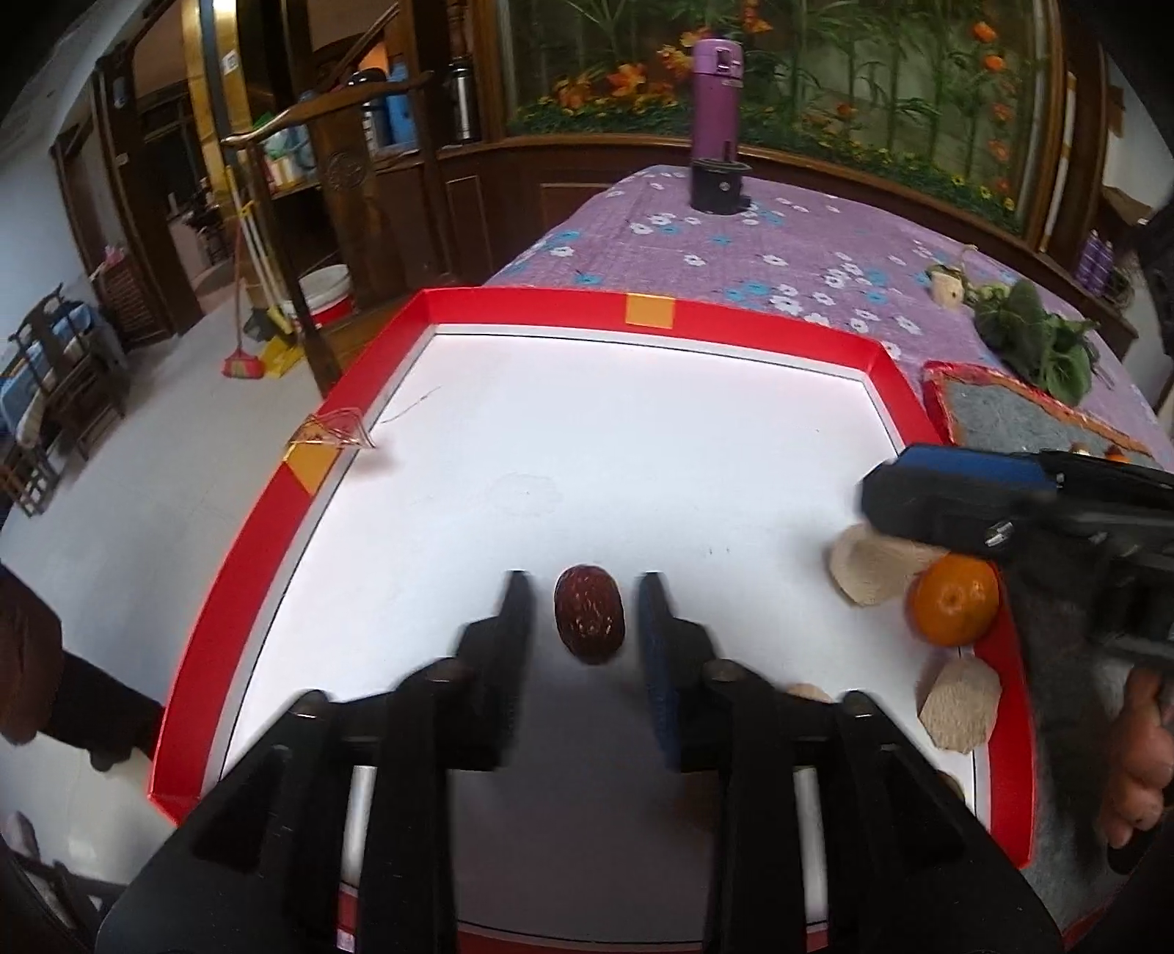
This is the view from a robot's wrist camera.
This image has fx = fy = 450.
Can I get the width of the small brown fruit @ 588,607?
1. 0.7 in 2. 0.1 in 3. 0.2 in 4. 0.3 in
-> 1
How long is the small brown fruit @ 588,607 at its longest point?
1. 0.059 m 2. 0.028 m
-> 2
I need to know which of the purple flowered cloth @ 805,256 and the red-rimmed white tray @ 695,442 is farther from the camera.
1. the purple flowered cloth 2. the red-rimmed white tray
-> 1
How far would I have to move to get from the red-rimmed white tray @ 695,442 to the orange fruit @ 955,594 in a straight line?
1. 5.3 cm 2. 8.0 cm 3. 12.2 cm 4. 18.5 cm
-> 3
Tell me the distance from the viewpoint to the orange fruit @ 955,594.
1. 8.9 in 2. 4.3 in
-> 2
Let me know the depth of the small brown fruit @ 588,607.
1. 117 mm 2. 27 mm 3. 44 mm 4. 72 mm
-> 1
